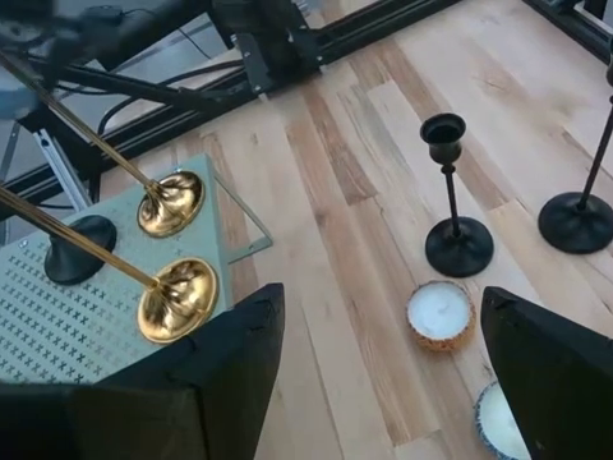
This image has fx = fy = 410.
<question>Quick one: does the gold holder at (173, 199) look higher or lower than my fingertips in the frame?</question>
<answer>Higher.</answer>
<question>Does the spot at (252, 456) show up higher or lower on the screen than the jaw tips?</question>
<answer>Lower.</answer>
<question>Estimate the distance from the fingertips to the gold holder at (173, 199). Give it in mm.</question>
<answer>About 290 mm.</answer>
